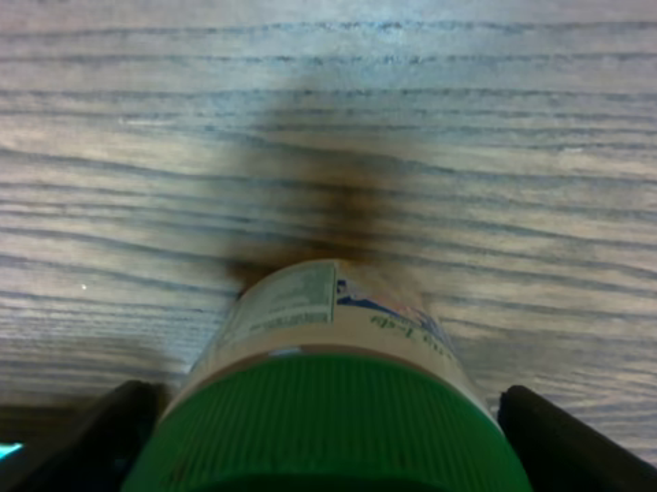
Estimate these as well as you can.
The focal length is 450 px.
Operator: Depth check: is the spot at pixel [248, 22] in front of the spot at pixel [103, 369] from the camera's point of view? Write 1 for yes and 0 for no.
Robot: 1
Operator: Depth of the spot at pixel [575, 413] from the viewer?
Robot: Its depth is about 5.3 in.
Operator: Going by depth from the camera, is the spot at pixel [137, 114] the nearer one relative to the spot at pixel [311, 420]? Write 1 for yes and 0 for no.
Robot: 0
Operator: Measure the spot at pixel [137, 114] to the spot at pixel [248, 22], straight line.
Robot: Just about 1.5 in.
